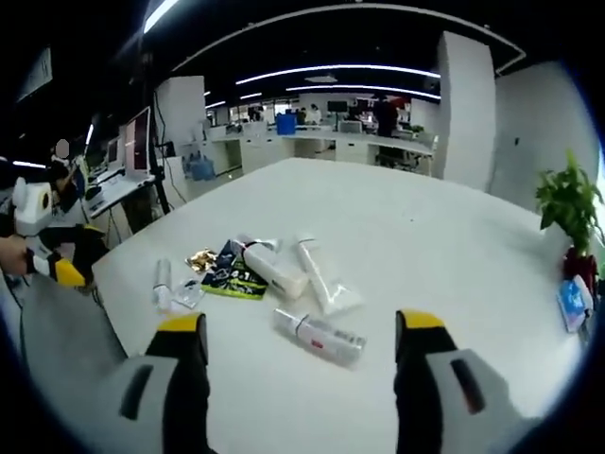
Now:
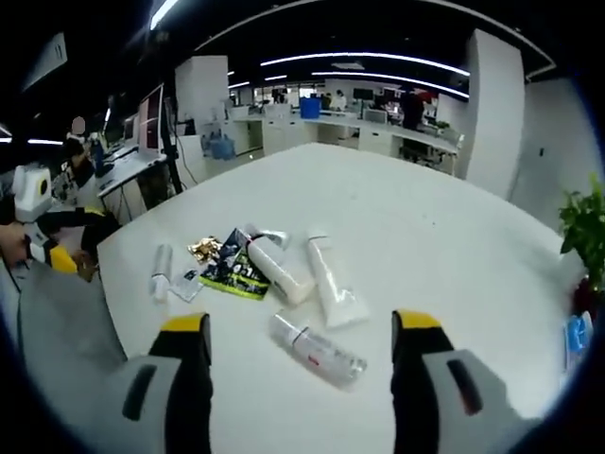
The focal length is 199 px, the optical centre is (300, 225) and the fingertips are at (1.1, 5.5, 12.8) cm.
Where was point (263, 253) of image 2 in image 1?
[258, 257]
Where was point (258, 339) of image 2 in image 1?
[262, 333]
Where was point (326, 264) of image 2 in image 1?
[314, 262]
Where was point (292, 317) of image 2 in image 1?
[292, 309]
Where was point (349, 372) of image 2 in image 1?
[350, 350]
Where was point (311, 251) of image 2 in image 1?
[301, 252]
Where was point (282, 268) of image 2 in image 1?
[277, 268]
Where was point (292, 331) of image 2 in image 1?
[293, 321]
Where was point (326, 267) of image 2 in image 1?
[314, 264]
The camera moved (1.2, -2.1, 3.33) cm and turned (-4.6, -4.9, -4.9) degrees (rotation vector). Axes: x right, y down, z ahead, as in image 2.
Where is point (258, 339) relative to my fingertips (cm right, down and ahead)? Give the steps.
In image 1: (262, 333)
Lens distortion: too large to triangulate
Estimated depth ~ 21.4 cm
Right of the camera ~ -5.2 cm
Down from the camera ~ 14.1 cm
From the fingertips = (right, down, depth) - fingertips = (-5.2, 14.1, 21.4) - (1.1, 5.5, 12.8) = (-6.3, 8.6, 8.6) cm
Would closing now pinch that exact spot? no
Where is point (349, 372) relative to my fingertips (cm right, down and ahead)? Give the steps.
In image 1: (350, 350)
Lens distortion: too large to triangulate
Estimated depth ~ 15.5 cm
Right of the camera ~ 4.9 cm
Down from the camera ~ 14.7 cm
From the fingertips = (right, down, depth) - fingertips = (4.9, 14.7, 15.5) - (1.1, 5.5, 12.8) = (3.8, 9.2, 2.7) cm
Would closing now pinch that exact spot? no
